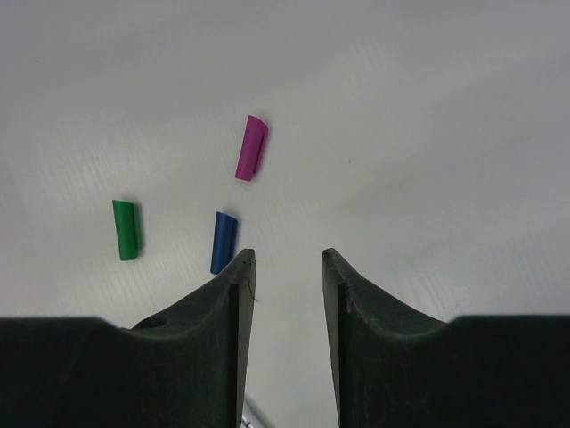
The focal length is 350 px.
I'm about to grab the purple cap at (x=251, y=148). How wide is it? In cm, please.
Somewhere near 1.5 centimetres.
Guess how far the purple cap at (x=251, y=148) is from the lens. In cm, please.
It's roughly 22.8 centimetres from the lens.
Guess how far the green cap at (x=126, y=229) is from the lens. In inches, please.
Approximately 9.2 inches.
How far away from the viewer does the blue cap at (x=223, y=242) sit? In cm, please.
That's 23.2 centimetres.
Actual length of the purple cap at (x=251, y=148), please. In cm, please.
4.1 centimetres.
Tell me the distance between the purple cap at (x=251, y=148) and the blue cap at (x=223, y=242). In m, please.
My estimate is 0.064 metres.
